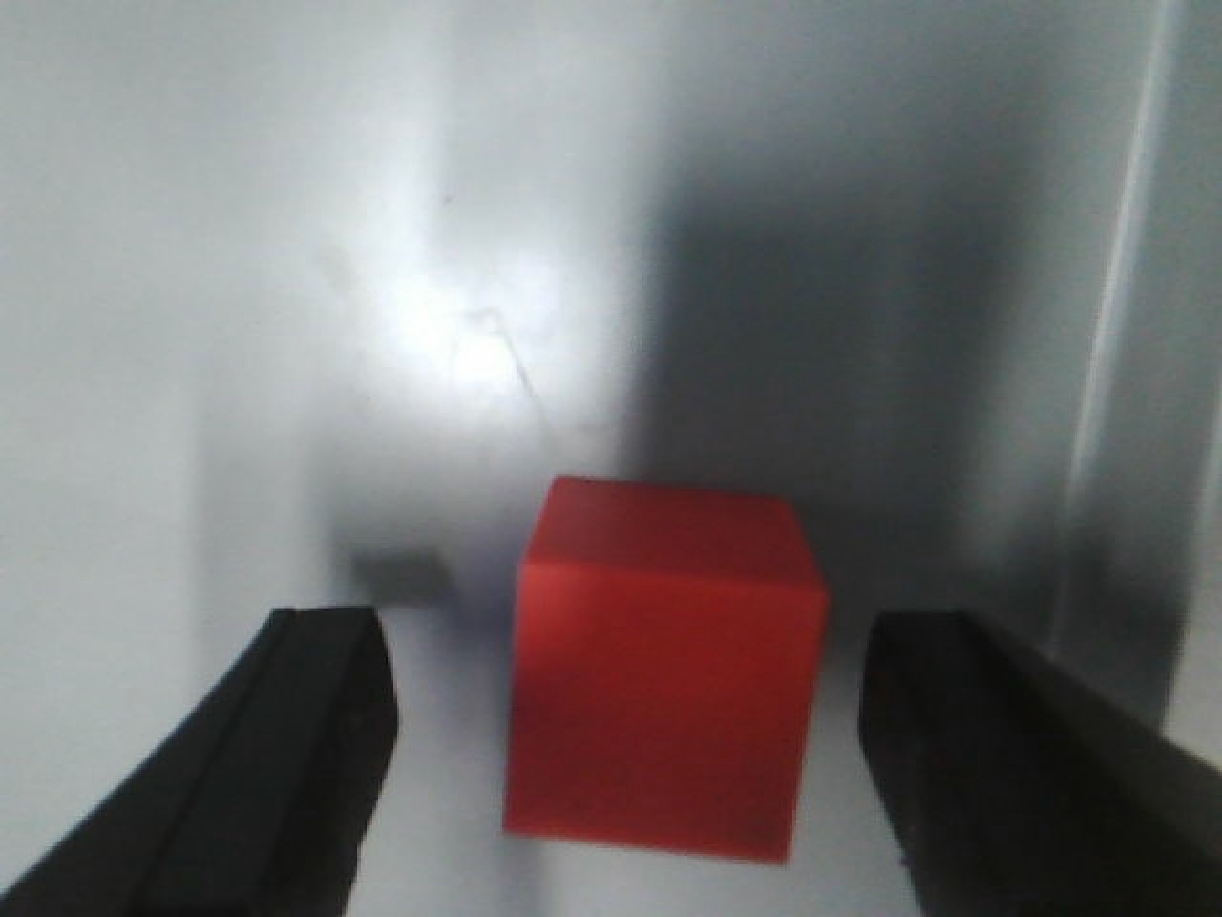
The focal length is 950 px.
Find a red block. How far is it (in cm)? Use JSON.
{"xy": [673, 606], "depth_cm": 10.7}
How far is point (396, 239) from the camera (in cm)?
13.6
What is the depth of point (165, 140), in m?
0.13
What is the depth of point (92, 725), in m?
0.16
